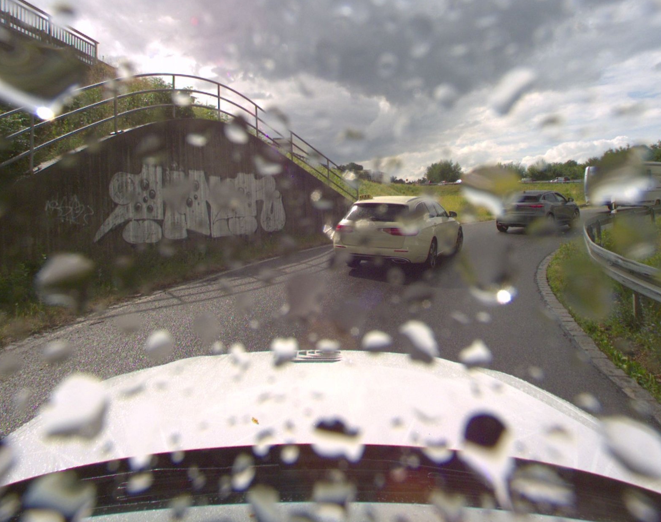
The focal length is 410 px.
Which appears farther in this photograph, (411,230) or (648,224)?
(648,224)

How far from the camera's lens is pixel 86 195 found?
7.69m

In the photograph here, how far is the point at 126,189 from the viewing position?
8607 mm

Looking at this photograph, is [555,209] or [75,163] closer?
[75,163]

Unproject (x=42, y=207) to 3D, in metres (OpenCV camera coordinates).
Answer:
(-5.10, -0.92, 6.83)

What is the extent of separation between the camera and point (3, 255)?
622 centimetres

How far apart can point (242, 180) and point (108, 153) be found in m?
4.72

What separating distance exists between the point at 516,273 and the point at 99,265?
7777 mm

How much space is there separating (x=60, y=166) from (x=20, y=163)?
2.47 feet

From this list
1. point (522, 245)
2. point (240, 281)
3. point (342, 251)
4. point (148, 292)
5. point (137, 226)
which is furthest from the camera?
point (522, 245)

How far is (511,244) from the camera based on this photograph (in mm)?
12217

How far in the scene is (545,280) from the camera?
24.7 ft

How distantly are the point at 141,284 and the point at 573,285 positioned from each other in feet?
23.6

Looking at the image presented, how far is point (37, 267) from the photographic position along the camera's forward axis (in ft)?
22.3

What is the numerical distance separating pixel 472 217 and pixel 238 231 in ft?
49.3

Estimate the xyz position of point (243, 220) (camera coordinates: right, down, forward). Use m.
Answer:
(-2.76, -1.24, 12.49)

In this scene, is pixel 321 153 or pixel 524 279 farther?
pixel 321 153

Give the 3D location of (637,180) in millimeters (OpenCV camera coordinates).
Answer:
(15401, -4104, 21551)

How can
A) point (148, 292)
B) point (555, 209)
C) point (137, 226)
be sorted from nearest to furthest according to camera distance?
point (148, 292)
point (137, 226)
point (555, 209)

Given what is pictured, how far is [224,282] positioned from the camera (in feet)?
23.1

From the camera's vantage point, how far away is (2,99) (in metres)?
9.93

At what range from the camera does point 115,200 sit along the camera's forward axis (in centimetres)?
834

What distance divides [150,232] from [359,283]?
4.44 meters
